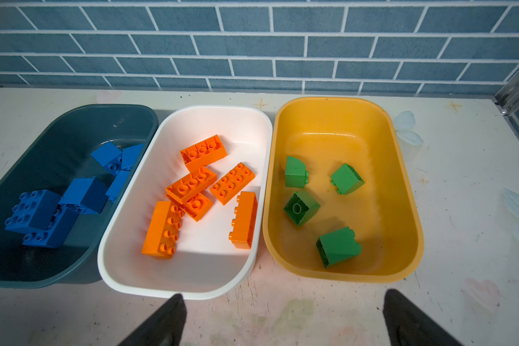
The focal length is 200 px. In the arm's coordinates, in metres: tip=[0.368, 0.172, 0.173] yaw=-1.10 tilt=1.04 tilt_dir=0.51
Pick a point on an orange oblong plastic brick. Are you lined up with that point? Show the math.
Orange oblong plastic brick: at (240, 175)
Where the gripper would land if it went straight down: (288, 314)
Offset right in the image: about -0.069 m
Offset up in the image: about 0.170 m
Image right, in the arm's axes = (cos(yaw), sin(yaw)) = (cos(-1.10), sin(-1.10)) = (0.454, -0.891)
Image up, in the arm's axes = (-sin(yaw), cos(yaw)) = (0.891, 0.454)
Move = offset right * image right + offset up * image up = -0.069 * (0.454, -0.891) + 0.170 * (0.891, 0.454) = (0.120, 0.139) m
Goal = tip + move = (0.368, 0.172) + (0.120, 0.139) = (0.488, 0.311) m
Distance to move = sqrt(0.120^2 + 0.139^2) = 0.184 m
Lined up (within 0.02 m)? 0.184 >= 0.02, so no
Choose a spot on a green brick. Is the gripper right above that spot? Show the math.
Green brick: at (347, 181)
Where the gripper would land if it went straight down: (288, 314)
Offset right in the image: about 0.087 m
Offset up in the image: about 0.147 m
Image right, in the arm's axes = (cos(yaw), sin(yaw)) = (cos(-1.10), sin(-1.10)) = (0.454, -0.891)
Image up, in the arm's axes = (-sin(yaw), cos(yaw)) = (0.891, 0.454)
Move = offset right * image right + offset up * image up = 0.087 * (0.454, -0.891) + 0.147 * (0.891, 0.454) = (0.170, -0.011) m
Goal = tip + move = (0.368, 0.172) + (0.170, -0.011) = (0.538, 0.161) m
Distance to move = sqrt(0.170^2 + (-0.011)^2) = 0.170 m
Lined up (within 0.02 m)? 0.170 >= 0.02, so no
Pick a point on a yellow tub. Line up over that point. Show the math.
Yellow tub: at (330, 131)
Where the gripper would land if it went straight down: (288, 314)
Offset right in the image: about 0.079 m
Offset up in the image: about 0.254 m
Image right, in the arm's axes = (cos(yaw), sin(yaw)) = (cos(-1.10), sin(-1.10)) = (0.454, -0.891)
Image up, in the arm's axes = (-sin(yaw), cos(yaw)) = (0.891, 0.454)
Move = offset right * image right + offset up * image up = 0.079 * (0.454, -0.891) + 0.254 * (0.891, 0.454) = (0.262, 0.045) m
Goal = tip + move = (0.368, 0.172) + (0.262, 0.045) = (0.630, 0.217) m
Distance to move = sqrt(0.262^2 + 0.045^2) = 0.266 m
Already lined up (within 0.02 m)? 0.266 >= 0.02, so no
